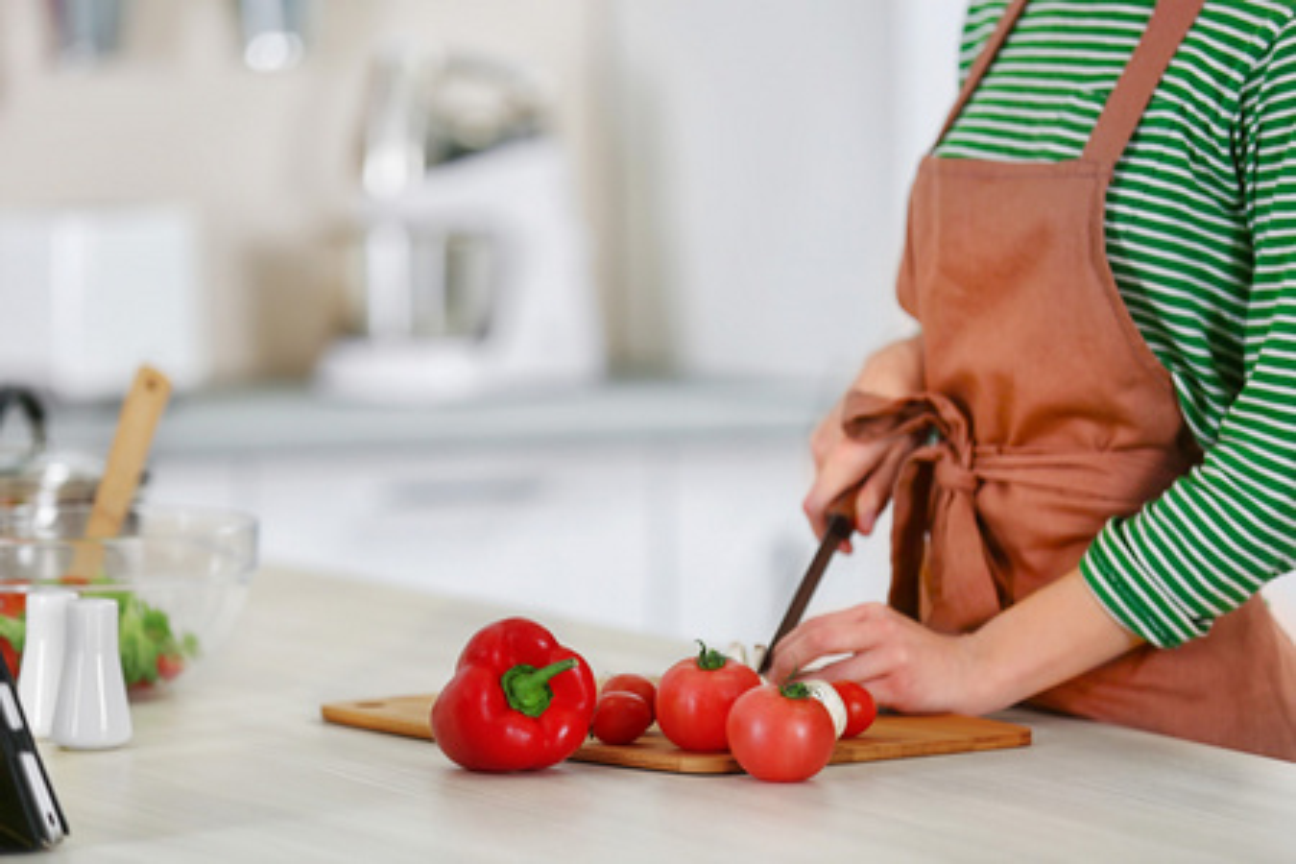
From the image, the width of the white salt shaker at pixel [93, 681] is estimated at 0.03m.
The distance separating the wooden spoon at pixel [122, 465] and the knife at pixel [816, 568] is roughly 0.43m.
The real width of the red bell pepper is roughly 0.09m.
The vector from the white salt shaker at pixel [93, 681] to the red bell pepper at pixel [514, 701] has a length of 0.25m.
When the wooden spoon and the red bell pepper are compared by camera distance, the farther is the wooden spoon.
